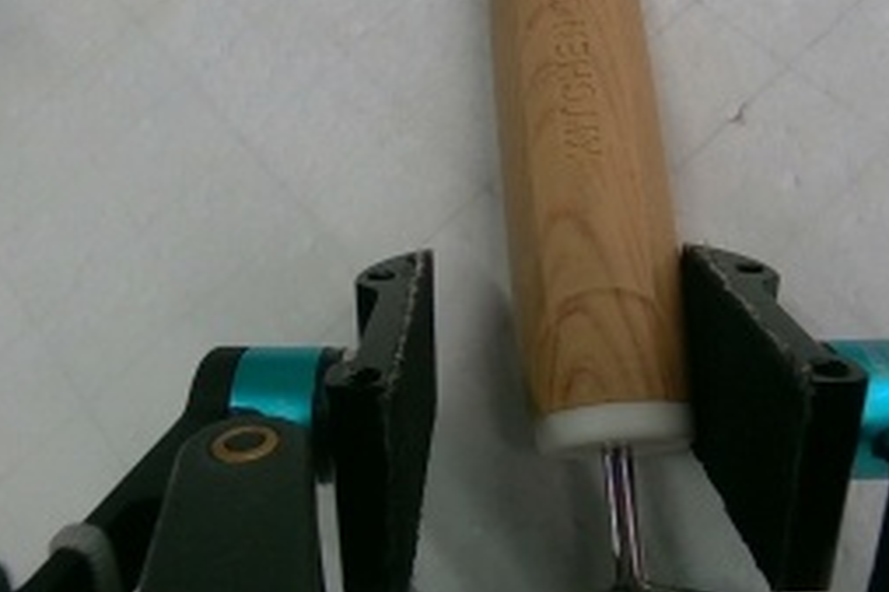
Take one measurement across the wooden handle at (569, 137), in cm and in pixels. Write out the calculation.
Real span ≈ 2.1 cm
Edges: (503, 144), (656, 130)
Span in the image = sqrt((656 - 503)^2 + (144 - 130)^2) = 154 px
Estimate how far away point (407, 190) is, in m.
0.124
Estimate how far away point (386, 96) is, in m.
0.131
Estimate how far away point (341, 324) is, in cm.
11.8
